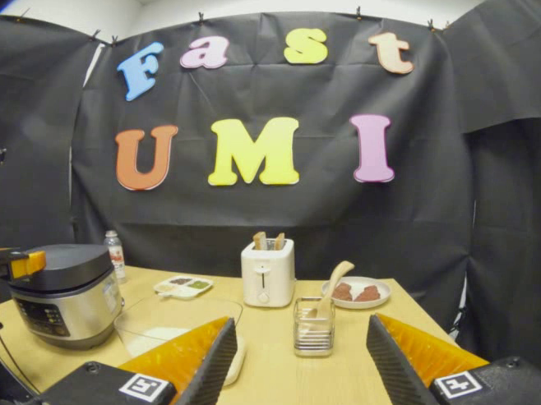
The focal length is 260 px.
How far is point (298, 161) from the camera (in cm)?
96.4
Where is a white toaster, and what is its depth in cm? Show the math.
Position in the image: (268, 266)
Endpoints: (242, 274), (294, 271)
Span in pixels = √((294 − 242)² + (274 − 271)²) = 52 px
Actual span ≈ 12.8 cm
Distance = focal length × actual span / span in pixels = 260 × 12.8 / 52 = 64.0 cm
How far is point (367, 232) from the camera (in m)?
0.980
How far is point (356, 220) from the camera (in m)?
0.973
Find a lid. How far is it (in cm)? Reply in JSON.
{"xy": [78, 264], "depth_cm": 33.3}
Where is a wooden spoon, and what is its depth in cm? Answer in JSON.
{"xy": [345, 266], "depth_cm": 51.2}
